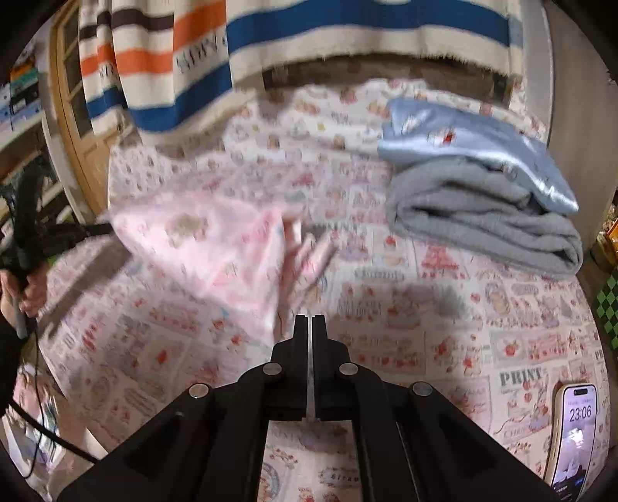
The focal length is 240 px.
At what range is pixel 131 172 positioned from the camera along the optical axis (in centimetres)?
55.2

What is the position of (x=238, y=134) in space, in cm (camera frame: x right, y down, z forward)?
(-14.6, -26.0, 43.0)

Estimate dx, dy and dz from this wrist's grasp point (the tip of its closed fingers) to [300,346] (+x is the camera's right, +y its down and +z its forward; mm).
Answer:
(-5, 0, -33)

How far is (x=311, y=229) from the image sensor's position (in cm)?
26.3

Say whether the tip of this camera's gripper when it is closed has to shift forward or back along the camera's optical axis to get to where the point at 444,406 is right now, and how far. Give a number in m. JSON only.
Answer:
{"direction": "back", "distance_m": 0.074}

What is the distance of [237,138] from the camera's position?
1.434ft

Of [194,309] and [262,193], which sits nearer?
[194,309]

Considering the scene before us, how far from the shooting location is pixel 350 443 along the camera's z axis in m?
0.111

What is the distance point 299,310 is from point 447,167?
0.619 feet

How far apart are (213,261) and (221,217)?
0.049 m

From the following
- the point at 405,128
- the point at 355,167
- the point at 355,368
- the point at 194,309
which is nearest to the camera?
the point at 355,368

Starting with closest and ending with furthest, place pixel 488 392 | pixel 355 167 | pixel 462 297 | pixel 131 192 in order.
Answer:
pixel 488 392 → pixel 462 297 → pixel 355 167 → pixel 131 192

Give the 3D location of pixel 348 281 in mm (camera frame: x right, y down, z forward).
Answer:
(33, 18, 202)

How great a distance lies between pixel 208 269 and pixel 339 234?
0.139 m

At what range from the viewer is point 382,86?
1.017 ft

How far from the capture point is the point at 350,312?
17.9cm

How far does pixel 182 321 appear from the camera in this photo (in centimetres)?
18.5

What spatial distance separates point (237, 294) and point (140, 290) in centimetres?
15.0

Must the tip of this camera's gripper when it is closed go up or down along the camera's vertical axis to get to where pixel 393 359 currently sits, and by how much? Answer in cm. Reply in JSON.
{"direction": "down", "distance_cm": 3.2}

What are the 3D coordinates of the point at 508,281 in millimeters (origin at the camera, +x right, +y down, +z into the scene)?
(199, 21, 175)

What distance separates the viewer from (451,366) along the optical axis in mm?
133

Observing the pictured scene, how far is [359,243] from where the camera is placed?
0.776 feet

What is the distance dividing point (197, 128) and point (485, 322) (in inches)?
21.26

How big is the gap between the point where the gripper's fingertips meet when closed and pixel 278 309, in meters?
0.055

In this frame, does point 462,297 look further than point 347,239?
No

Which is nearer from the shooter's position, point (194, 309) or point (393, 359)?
point (393, 359)

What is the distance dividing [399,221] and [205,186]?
1.134 feet
